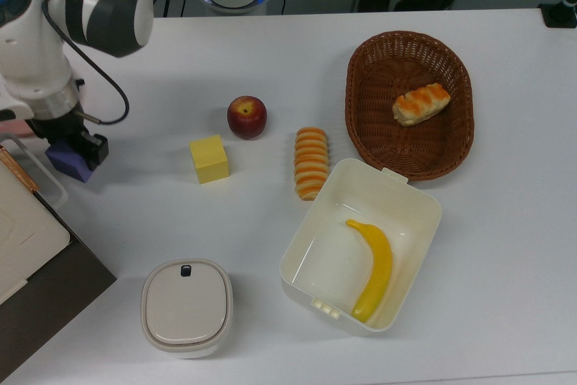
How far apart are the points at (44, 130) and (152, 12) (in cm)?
23.5
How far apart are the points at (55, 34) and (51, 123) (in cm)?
14.8
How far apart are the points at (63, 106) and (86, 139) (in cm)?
9.5
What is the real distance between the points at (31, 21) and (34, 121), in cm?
18.8
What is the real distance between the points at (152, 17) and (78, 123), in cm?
20.2
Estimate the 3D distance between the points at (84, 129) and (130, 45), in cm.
18.4
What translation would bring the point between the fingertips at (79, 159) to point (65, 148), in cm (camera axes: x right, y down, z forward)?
-2.4, -1.9, 0.1
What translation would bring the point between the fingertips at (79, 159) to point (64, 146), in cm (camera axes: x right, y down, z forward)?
-2.2, -2.2, -0.7
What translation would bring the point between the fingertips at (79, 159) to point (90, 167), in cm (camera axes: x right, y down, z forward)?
2.7, 1.6, -1.9
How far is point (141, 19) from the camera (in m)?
0.601
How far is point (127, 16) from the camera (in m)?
0.586
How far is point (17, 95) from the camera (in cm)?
61.4
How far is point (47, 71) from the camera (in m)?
0.585
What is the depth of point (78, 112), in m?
0.701
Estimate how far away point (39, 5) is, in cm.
53.4
